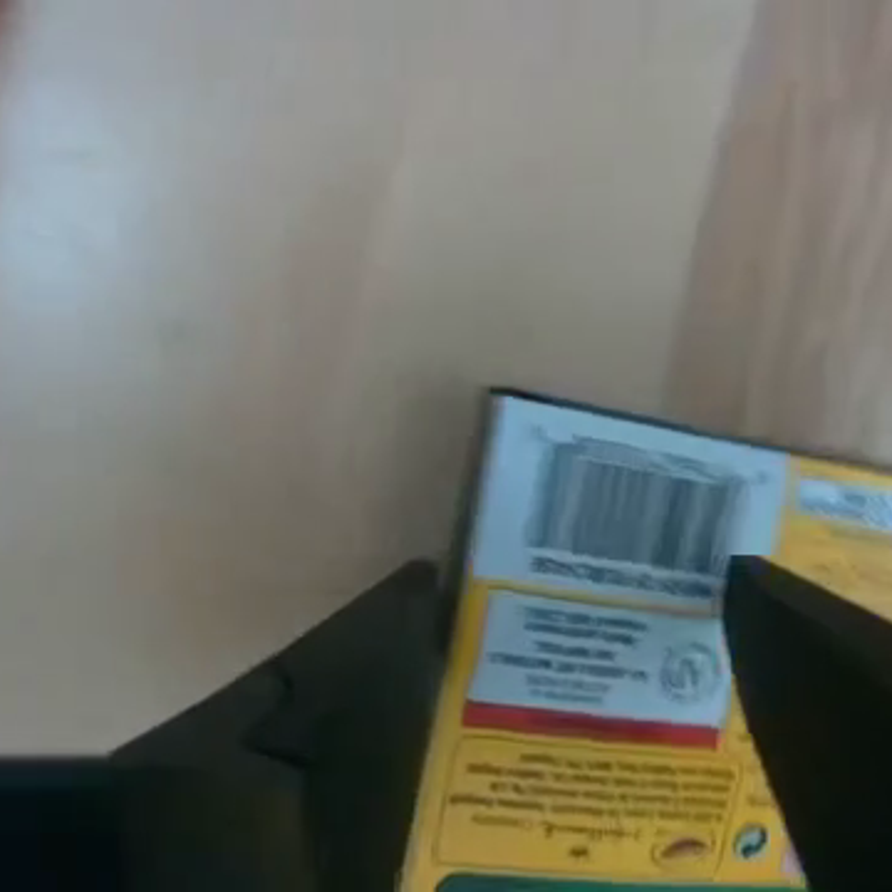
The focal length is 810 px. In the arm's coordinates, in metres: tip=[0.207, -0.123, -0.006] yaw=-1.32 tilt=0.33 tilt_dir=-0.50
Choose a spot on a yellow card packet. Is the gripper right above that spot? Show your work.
Yellow card packet: pixel (650, 682)
Going straight down, the gripper lands at: (592, 593)
Gap right in the picture ≈ 0.006 m
Gap up in the picture ≈ -0.011 m
Picture right, in the arm's axes = (cos(yaw), sin(yaw)) = (cos(-1.32), sin(-1.32)) = (0.248, -0.969)
Picture up, in the arm's axes = (-sin(yaw), cos(yaw)) = (0.969, 0.248)
Move = gap right × picture right + gap up × picture up = 0.006 × (0.248, -0.969) + (-0.011) × (0.969, 0.248) = (-0.009, -0.009) m
Goal = tip + move = (0.207, -0.123) + (-0.009, -0.009) = (0.198, -0.132) m
Distance to move = √((-0.009)² + (-0.009)²) = 0.013 m
Lined up (within 0.02 m)? 0.013 < 0.02, so yes
